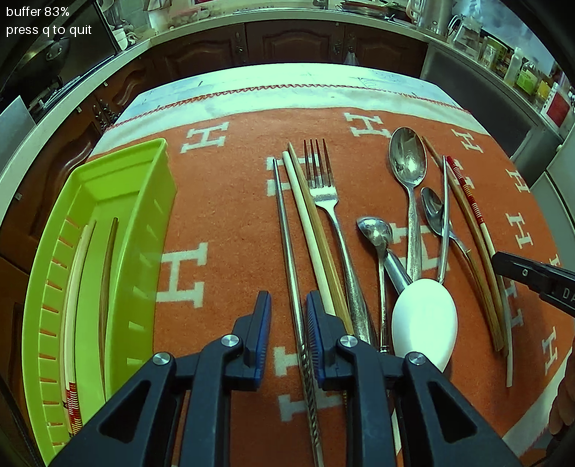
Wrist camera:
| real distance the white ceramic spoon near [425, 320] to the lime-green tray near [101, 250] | 9.2 in |
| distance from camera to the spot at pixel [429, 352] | 3.2 in |
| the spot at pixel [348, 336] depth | 3.1 in |
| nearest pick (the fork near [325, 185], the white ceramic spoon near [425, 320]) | the white ceramic spoon |
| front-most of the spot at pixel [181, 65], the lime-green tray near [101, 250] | the lime-green tray near [101, 250] |
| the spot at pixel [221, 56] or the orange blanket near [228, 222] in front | the orange blanket near [228, 222] |
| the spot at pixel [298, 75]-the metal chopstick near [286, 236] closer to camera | the metal chopstick near [286, 236] |
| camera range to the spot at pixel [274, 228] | 6.0 in |
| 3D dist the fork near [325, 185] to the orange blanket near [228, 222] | 3.0 in |
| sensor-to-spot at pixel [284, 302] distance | 5.0 in |
